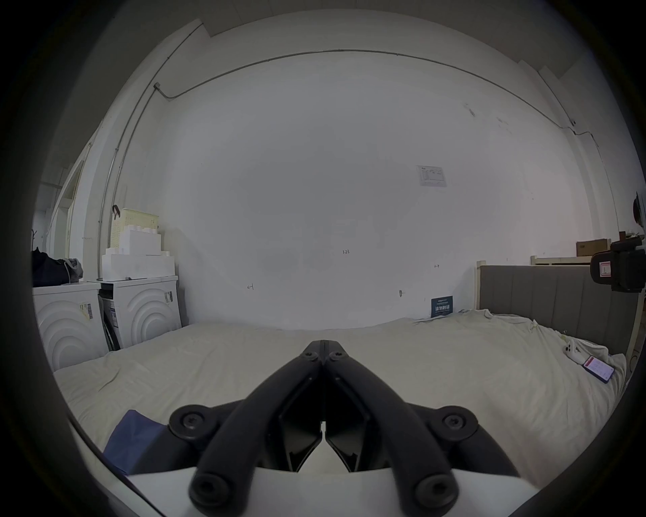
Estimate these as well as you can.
Query: Please tell me the depth of the spot at pixel (310,217) as seen from the camera. Use mm. Number only.
Result: 1193
Query: Which one is farther, camera-wise: the spot at pixel (398,163) or the spot at pixel (181,389)?
Result: spot at pixel (398,163)
Query: Q: distance between the spot at pixel (194,172) and the spot at pixel (181,389) in mm? Number only.
Result: 1577
Query: How much farther than the spot at pixel (416,375) is the spot at pixel (169,206) from the camera in mm? Number only.
Result: 789
Query: Under 800 millimeters from the camera, the spot at pixel (422,121)? Answer yes or no.
Result: no
